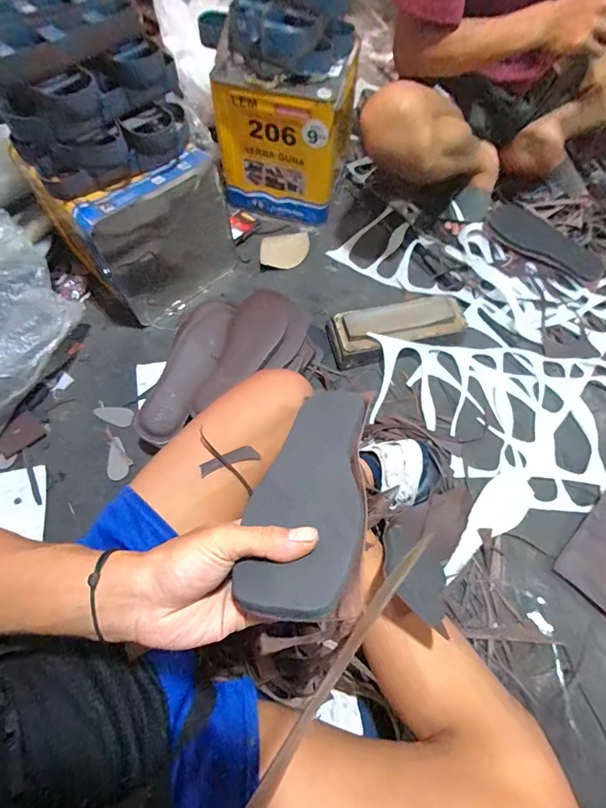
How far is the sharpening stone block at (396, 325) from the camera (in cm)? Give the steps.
Edge pixels: (331, 345), (459, 306)
Real span: about 25.0 cm
Span in pixels = sqrt((459 - 331)^2 + (345 - 306)^2) = 134 px
Focal length: about 410 px
Distance from the camera = focal length * real span / span in pixels = 410 * 25.0 / 134 = 76.5 cm
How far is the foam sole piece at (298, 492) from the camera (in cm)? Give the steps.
Edge pixels: (327, 390), (287, 622)
Real span: about 18.8 cm
Span in pixels = sqrt((327 - 287)^2 + (622 - 390)^2) = 235 px
Distance from the camera = focal length * real span / span in pixels = 410 * 18.8 / 235 = 32.8 cm
